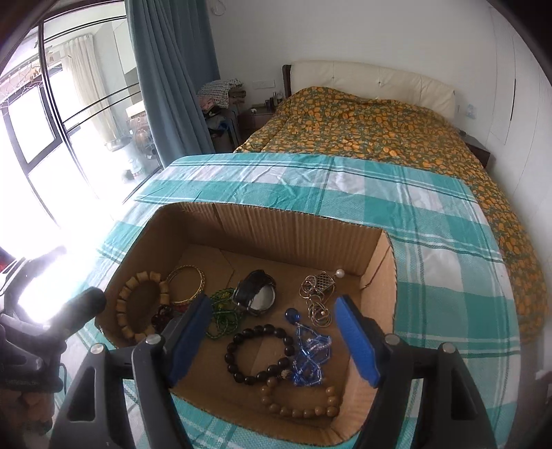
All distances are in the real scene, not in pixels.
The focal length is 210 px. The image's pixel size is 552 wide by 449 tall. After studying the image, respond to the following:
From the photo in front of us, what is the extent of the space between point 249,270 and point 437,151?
1.546m

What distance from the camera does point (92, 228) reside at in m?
1.363

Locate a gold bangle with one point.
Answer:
[186,283]

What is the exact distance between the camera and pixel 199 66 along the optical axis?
160.0 cm

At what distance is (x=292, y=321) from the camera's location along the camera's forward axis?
0.741 ft

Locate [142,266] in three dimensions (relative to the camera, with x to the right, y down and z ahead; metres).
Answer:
(-0.177, 0.037, 0.251)

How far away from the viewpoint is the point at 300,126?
1.429 meters

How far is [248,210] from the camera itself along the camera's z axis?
234 millimetres

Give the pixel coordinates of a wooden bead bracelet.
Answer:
(137, 303)

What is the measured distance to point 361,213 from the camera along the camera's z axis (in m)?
0.336

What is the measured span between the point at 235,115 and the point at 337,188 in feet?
6.676

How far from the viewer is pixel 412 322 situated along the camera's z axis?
0.665ft

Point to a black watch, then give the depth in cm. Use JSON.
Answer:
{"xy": [256, 293], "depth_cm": 22.3}

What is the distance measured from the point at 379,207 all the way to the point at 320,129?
1.256 metres

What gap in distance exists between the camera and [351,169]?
0.434 m

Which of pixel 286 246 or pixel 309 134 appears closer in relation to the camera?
pixel 286 246

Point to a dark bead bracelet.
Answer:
(258, 351)

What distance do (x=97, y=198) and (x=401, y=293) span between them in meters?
1.827

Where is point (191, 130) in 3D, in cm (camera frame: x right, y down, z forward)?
(-67.7, -91.1, 152.1)

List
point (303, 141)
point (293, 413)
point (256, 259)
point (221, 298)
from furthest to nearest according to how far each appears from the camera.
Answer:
point (303, 141) → point (256, 259) → point (221, 298) → point (293, 413)

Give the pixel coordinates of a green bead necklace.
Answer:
(223, 313)

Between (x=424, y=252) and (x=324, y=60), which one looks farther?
(x=324, y=60)

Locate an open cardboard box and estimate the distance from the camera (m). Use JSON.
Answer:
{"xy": [276, 231], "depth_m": 0.244}
